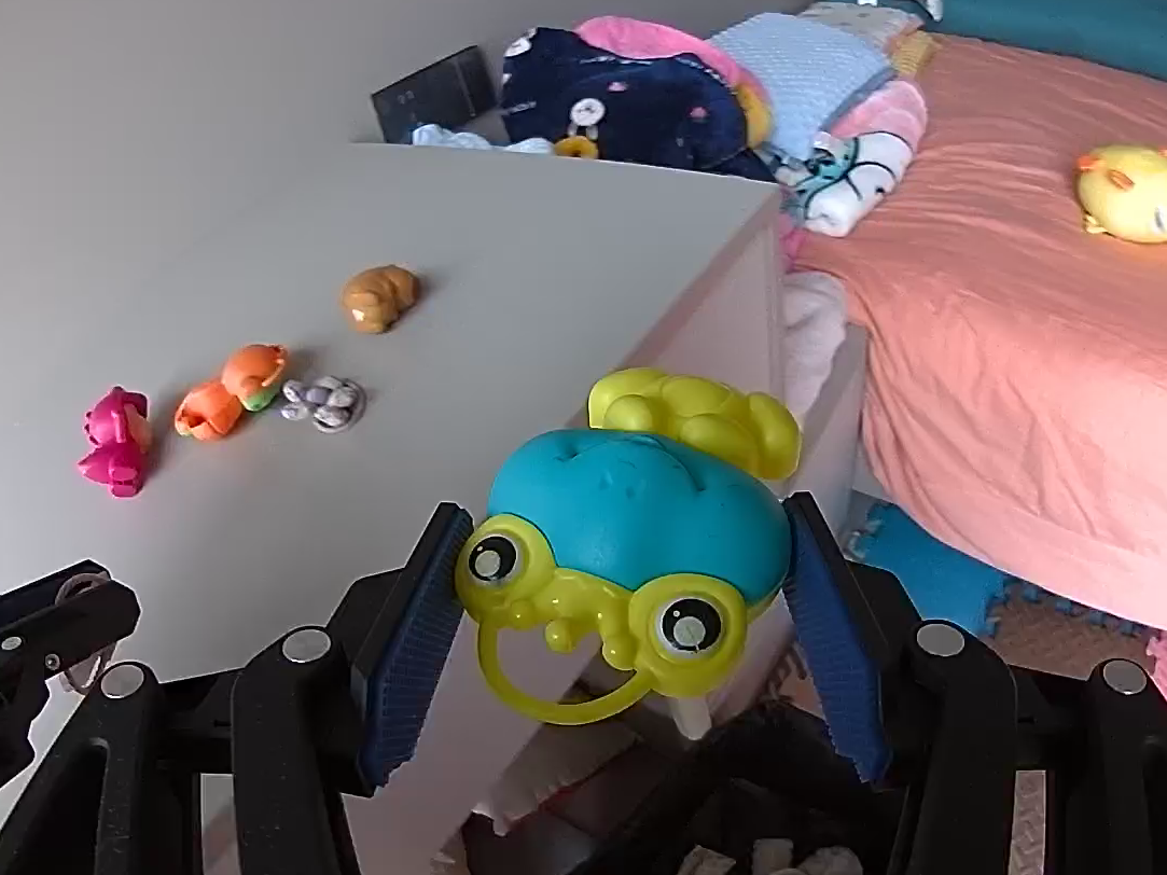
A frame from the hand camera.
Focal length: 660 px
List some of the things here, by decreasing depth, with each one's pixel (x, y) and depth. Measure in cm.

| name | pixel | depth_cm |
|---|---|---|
| light blue blanket | [808, 72] | 92.0 |
| brown toy figurine | [373, 299] | 34.3 |
| pink toy figurine | [117, 429] | 28.4 |

